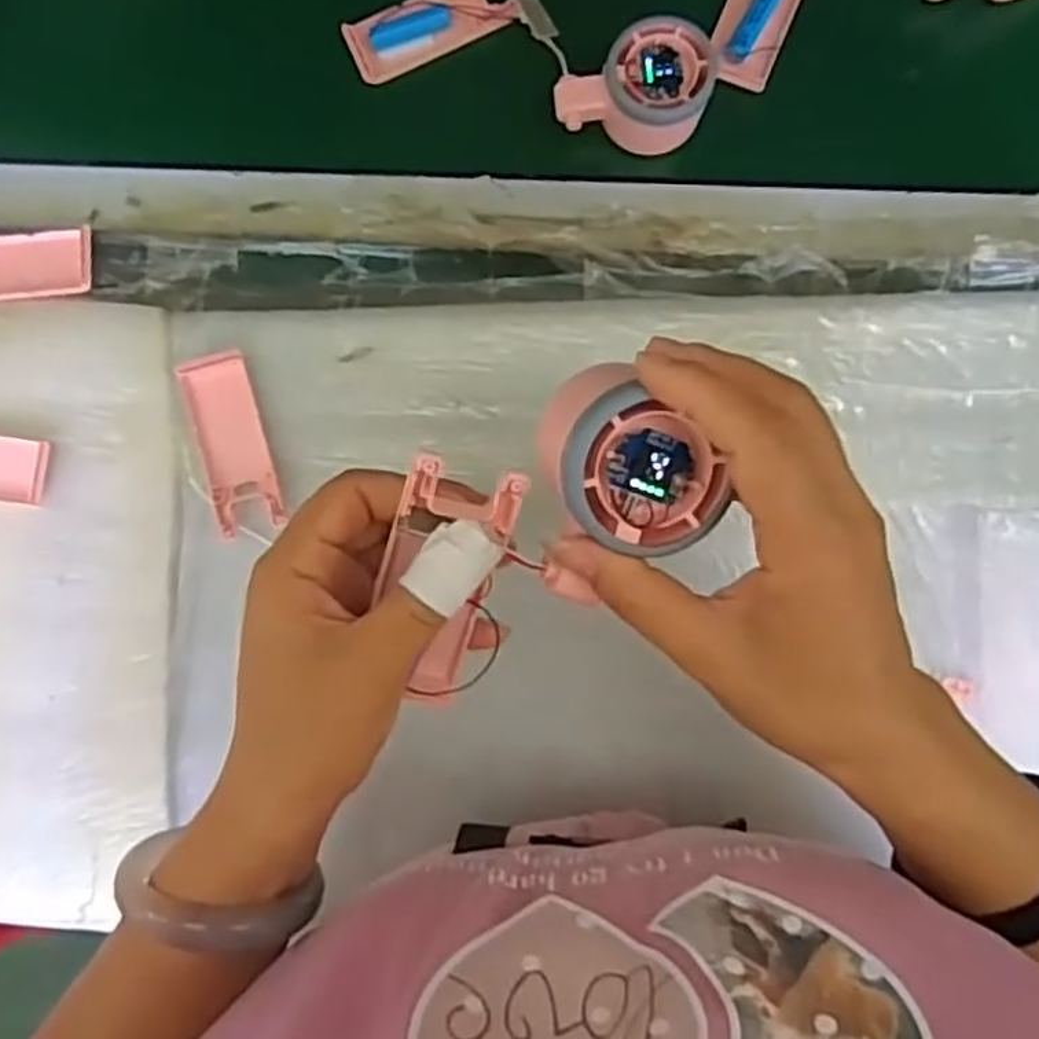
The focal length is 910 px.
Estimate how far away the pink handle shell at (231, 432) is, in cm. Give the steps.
Endpoints: (231, 350), (279, 531)
Real size ≈ 10.8 cm
Apparent size = √((279 - 231)² + (531 - 350)²) = 187 px
Distance = focal length · real size / apparent size = 910 · 10.8 / 187 = 52.6 cm
